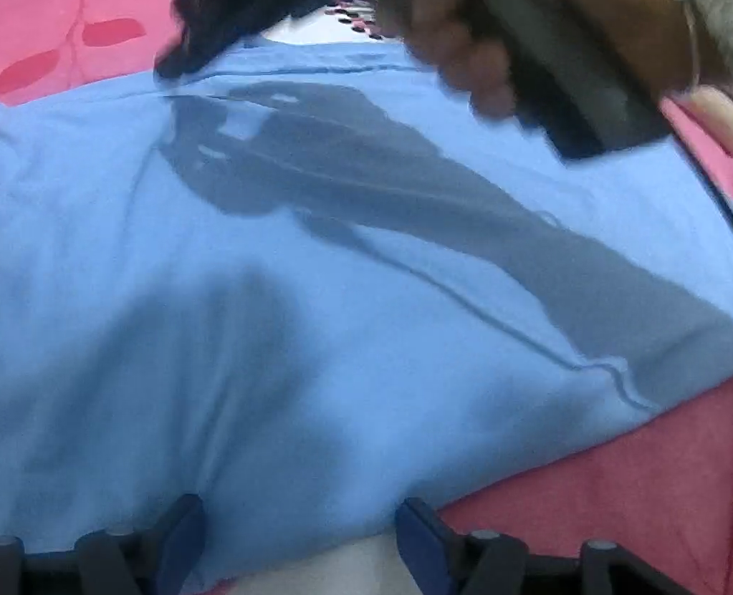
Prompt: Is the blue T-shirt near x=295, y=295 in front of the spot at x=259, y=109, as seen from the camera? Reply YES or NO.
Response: YES.

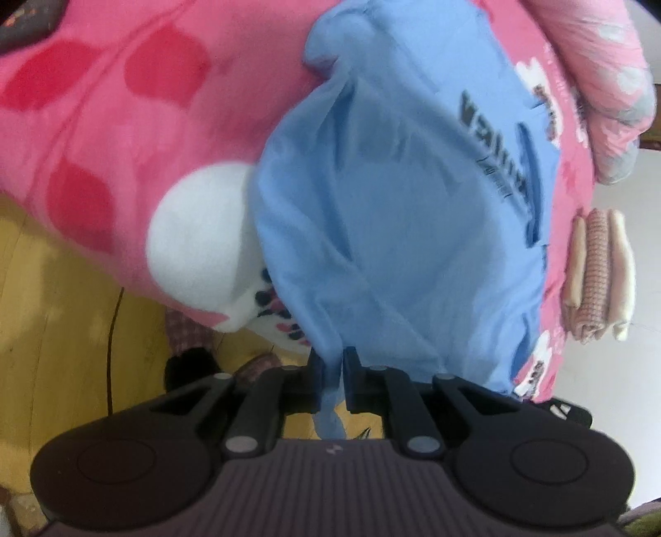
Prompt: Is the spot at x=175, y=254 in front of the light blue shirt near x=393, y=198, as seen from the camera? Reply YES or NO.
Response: YES.

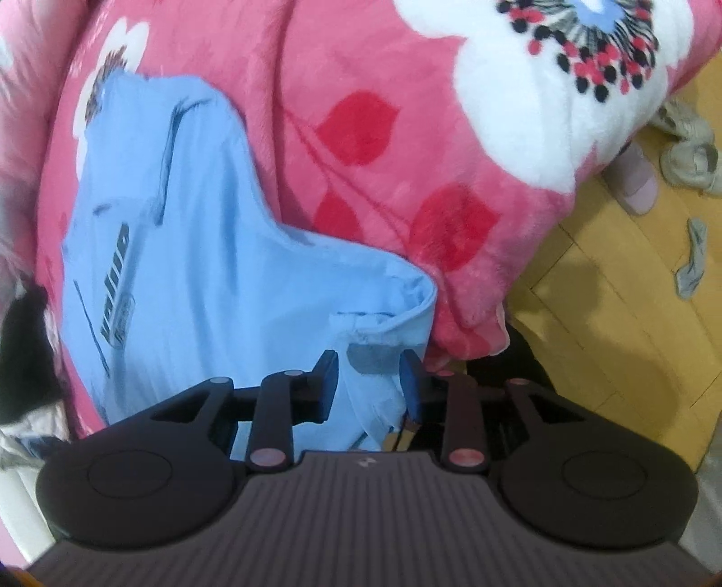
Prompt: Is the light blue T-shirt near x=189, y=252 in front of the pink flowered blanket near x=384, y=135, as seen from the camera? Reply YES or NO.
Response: NO.

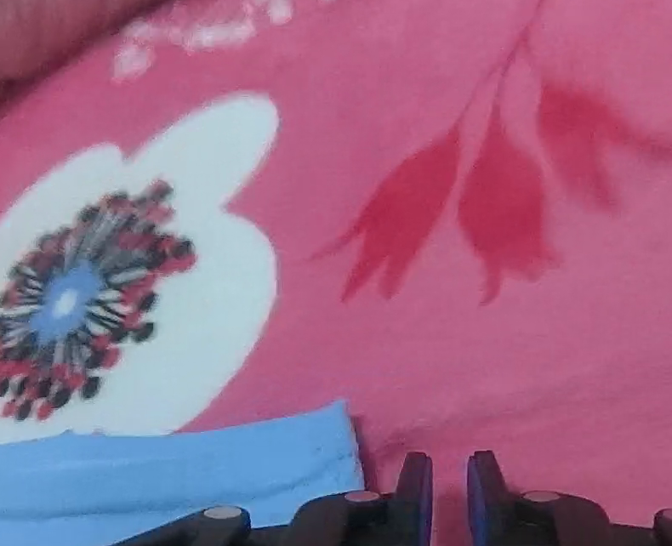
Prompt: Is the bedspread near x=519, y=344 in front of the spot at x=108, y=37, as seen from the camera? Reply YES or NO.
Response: YES.

